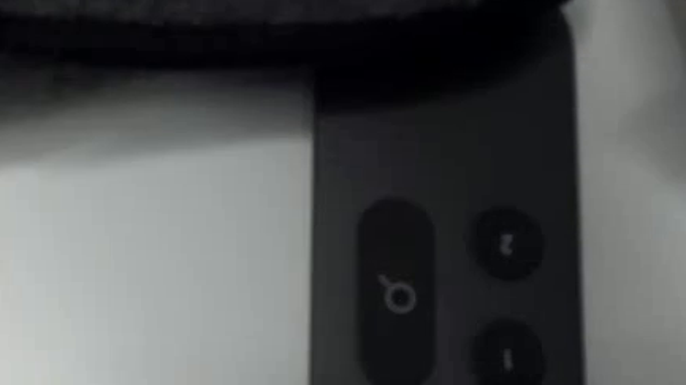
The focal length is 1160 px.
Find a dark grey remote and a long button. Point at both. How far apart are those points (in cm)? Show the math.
Dark grey remote: at (452, 287), depth: about 19.2 cm
Long button: at (396, 327), depth: about 18.9 cm
Gap in the image plane: about 1.2 cm
Depth gap = 19.2 - 18.9 = 0.3 cm
Total distance = sqrt(gap in the image plane^2 + depth gap^2) = sqrt(1.2^2 + 0.3^2) = 1.2 cm
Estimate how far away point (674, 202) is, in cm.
20.7
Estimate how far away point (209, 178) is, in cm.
19.2
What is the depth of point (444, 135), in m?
0.20
